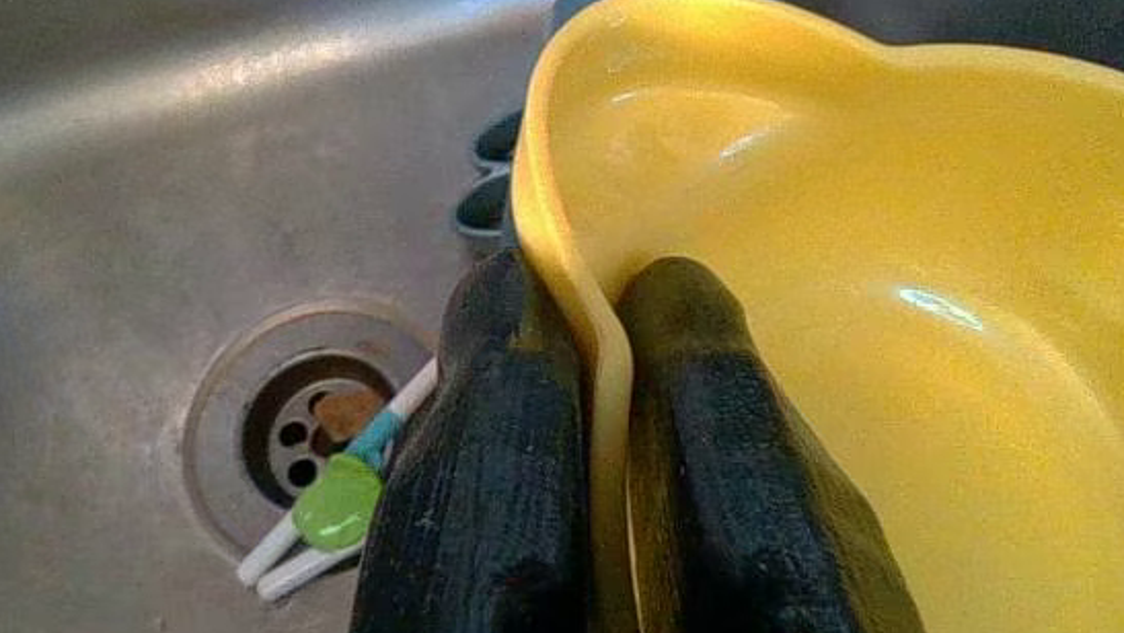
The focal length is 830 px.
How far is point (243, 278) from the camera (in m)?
0.282
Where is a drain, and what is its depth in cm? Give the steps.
Location: (296, 387)
Opposite edges: (191, 498), (369, 309)
Span in pixels = √((369 − 191)² + (498 − 309)²) = 260 px
True span ≈ 7.9 cm
Distance from the camera = focal length × true span / span in pixels = 830 × 7.9 / 260 = 25.2 cm
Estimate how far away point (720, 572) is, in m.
0.058
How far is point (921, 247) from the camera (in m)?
0.132
